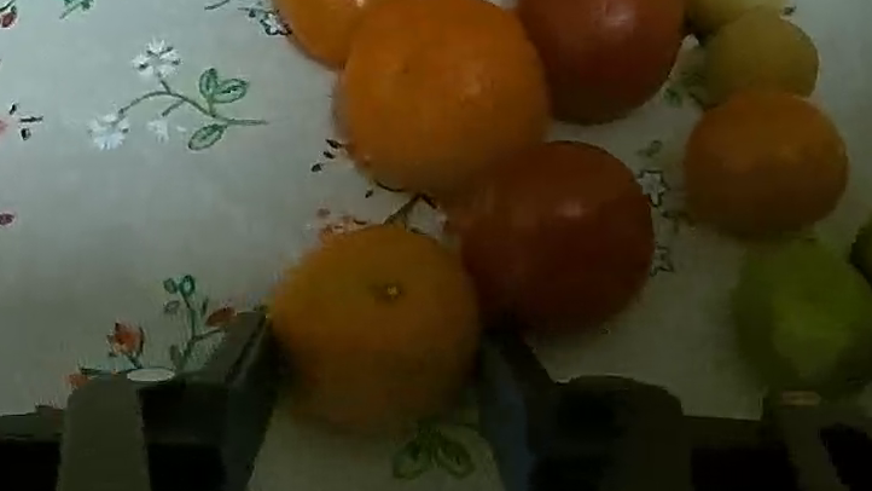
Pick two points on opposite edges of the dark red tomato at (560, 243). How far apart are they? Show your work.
Real span ≈ 3.5 cm
Opposite edges: (522, 152), (595, 325)
Apparent span = √((595 − 522)² + (325 − 152)²) = 188 px
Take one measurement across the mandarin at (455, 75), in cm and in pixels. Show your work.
Real span ≈ 4.3 cm
Opposite edges: (347, 143), (524, 33)
Apparent span = √((524 − 347)² + (143 − 33)²) = 208 px
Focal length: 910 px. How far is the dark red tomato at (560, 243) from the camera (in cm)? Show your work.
Depth = focal length × real span / apparent span = 910 × 3.5 / 188 = 16.9 cm
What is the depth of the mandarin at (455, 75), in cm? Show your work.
Depth = focal length × real span / apparent span = 910 × 4.3 / 208 = 18.8 cm
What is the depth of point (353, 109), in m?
0.183
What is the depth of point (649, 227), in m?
0.167
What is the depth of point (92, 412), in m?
0.094
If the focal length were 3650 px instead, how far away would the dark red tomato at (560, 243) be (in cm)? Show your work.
Depth = focal length × real span / apparent span = 3650 × 3.5 / 188 = 68.0 cm
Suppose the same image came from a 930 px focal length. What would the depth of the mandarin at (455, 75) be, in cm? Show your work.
Depth = focal length × real span / apparent span = 930 × 4.3 / 208 = 19.2 cm
